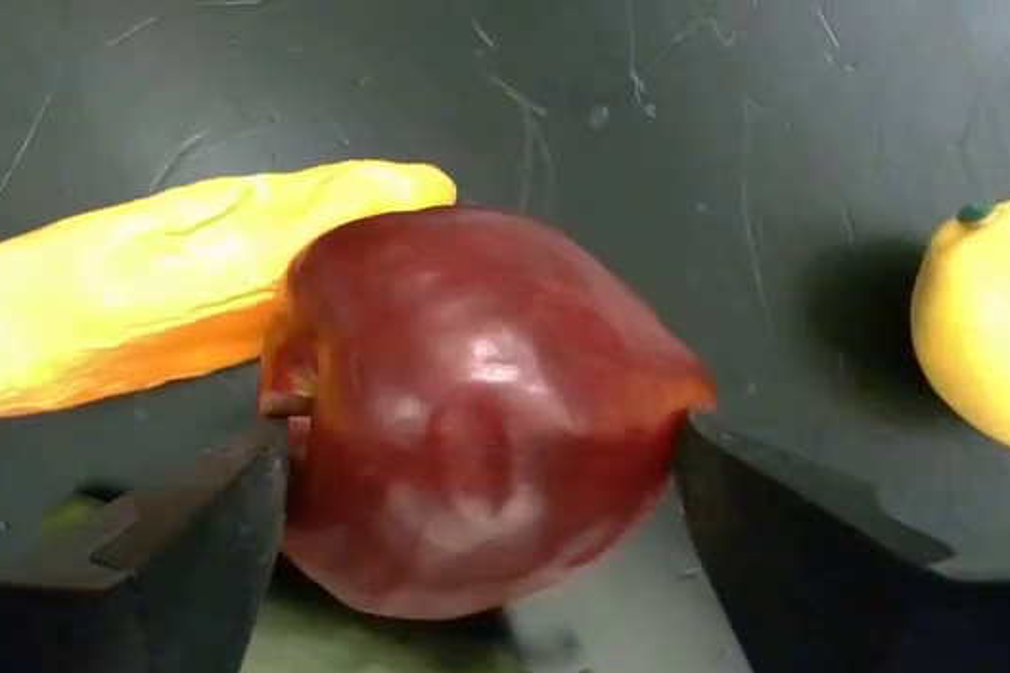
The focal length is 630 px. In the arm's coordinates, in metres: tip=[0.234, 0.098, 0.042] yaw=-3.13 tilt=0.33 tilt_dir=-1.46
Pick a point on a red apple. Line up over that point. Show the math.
Red apple: pixel (480, 415)
Where the gripper would land: (496, 447)
Gap right in the image ≈ -0.003 m
Gap up in the image ≈ 0.007 m
Image right, in the arm's axes = (cos(yaw), sin(yaw)) = (cos(-3.13), sin(-3.13)) = (-1.000, -0.012)
Image up, in the arm's axes = (-sin(yaw), cos(yaw)) = (0.012, -1.000)
Move = gap right × image right + gap up × image up = -0.003 × (-1.000, -0.012) + 0.007 × (0.012, -1.000) = (0.003, -0.007) m
New position = tip + move = (0.234, 0.098) + (0.003, -0.007) = (0.237, 0.091) m
Distance to move = √(0.003² + (-0.007)²) = 0.008 m
Lined up before the move (within 0.02 m)? 0.008 < 0.02, so yes
